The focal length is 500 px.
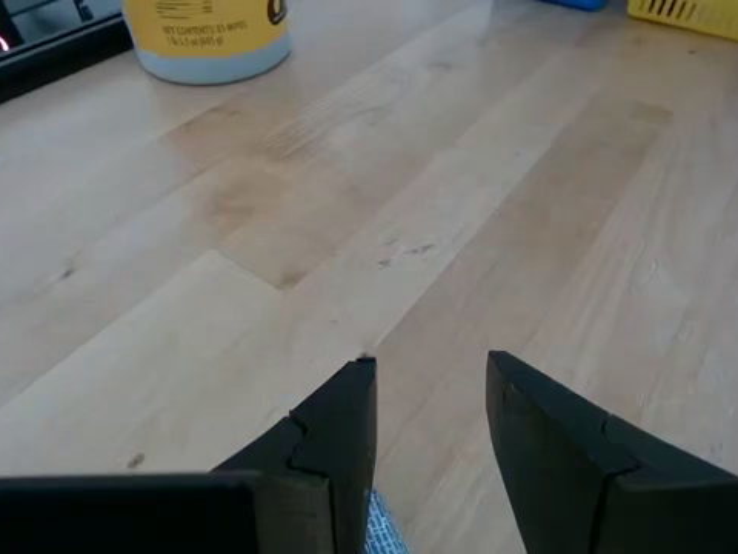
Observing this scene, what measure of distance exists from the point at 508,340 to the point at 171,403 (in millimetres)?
129

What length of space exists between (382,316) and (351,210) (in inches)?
2.65

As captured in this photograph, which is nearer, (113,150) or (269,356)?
(269,356)

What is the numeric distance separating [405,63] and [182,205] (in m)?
0.19

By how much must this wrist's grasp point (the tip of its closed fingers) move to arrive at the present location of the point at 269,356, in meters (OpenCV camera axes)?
(-0.051, 0.010, 0.084)

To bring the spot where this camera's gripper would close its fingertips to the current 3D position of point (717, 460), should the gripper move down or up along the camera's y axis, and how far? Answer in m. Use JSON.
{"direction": "down", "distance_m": 0.042}

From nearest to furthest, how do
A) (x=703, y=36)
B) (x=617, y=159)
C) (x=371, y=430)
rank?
1. (x=371, y=430)
2. (x=617, y=159)
3. (x=703, y=36)

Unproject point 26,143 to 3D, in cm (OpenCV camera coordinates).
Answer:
(-19.7, -7.7, 29.1)

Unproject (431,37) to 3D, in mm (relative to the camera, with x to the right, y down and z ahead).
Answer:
(47, -182, 378)

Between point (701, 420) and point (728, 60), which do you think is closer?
point (701, 420)

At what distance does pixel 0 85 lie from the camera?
1.064 feet

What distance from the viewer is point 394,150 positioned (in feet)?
0.92

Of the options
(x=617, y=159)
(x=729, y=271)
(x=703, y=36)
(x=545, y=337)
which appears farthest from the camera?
(x=703, y=36)

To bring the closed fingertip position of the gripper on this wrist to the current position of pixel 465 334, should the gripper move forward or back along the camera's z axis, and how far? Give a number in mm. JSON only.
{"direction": "forward", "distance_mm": 89}

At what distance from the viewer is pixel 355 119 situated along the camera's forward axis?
304 mm

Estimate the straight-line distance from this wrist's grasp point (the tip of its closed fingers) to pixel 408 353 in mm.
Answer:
84

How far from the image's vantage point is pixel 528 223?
240mm

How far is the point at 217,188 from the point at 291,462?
22.2 centimetres

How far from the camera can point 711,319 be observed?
0.20m

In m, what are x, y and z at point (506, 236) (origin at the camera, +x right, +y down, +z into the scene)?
(0.065, -0.019, 0.235)

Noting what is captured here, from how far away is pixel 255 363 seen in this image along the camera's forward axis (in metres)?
0.19

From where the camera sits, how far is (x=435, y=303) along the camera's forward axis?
0.21 m

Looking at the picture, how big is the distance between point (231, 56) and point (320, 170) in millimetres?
115

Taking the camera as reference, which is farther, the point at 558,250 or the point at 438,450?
the point at 558,250

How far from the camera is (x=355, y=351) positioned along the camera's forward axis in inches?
7.63

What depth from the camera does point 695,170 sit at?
0.876 ft

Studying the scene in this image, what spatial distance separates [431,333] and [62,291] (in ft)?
0.52
